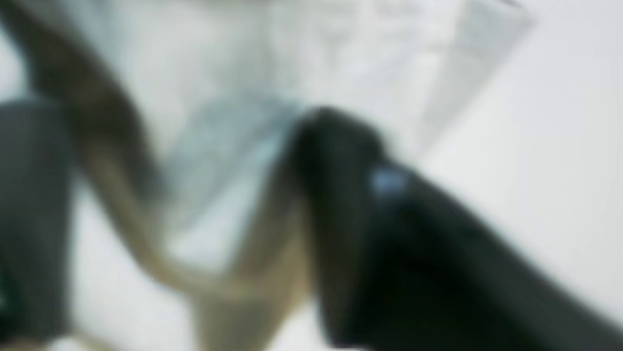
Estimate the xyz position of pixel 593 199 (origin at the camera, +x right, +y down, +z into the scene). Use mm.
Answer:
(87, 8, 205)

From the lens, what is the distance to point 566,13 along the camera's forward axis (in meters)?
0.188

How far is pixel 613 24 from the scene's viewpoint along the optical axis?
196 millimetres

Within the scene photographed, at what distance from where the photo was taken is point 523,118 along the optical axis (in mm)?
188

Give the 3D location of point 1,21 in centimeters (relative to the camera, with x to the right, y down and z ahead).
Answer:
(-6.4, -3.2, 10.9)

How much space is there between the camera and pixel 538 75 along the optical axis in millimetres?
188

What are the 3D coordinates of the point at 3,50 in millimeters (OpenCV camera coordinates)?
(-64, -26, 110)

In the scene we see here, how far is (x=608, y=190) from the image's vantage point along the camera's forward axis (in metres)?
0.207

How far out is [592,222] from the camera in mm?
206

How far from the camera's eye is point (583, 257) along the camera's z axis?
0.207m

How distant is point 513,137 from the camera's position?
0.188 meters

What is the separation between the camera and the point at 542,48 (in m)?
0.187
